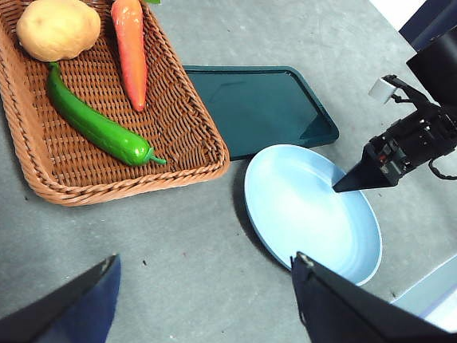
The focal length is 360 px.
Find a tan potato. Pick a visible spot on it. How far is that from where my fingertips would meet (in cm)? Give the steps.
Where the fingertips would meet: at (207, 264), depth ~ 13.3 cm
Tan potato: at (58, 28), depth ~ 38.0 cm
Ahead = object depth - fingertip depth = 38.0 - 13.3 = 24.7 cm
Right of the fingertips ~ -15.5 cm
Down from the fingertips ~ -19.8 cm
Distance = sqrt(ahead**2 + right**2 + down**2) = sqrt(24.7**2 + (-15.5)**2 + (-19.8)**2) = 35.2 cm
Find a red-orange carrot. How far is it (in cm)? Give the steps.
Position in the image: (131, 52)
Edge pixels: (120, 56), (144, 54)
Span in the image = sqrt((144 - 120)**2 + (56 - 54)**2) = 24 px
True span ~ 2.9 cm
Depth = focal length * true span / span in the image = 360 * 2.9 / 24 = 43.5 cm
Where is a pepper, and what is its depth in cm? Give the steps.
Position in the image: (94, 119)
Edge pixels: (48, 80), (144, 164)
Span in the image = sqrt((144 - 48)**2 + (164 - 80)**2) = 128 px
True span ~ 13.8 cm
Depth = focal length * true span / span in the image = 360 * 13.8 / 128 = 38.8 cm
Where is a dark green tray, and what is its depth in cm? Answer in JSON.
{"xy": [265, 104], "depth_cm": 54.4}
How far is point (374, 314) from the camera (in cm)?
8.6
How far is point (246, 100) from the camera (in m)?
0.530
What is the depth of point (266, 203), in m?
0.439
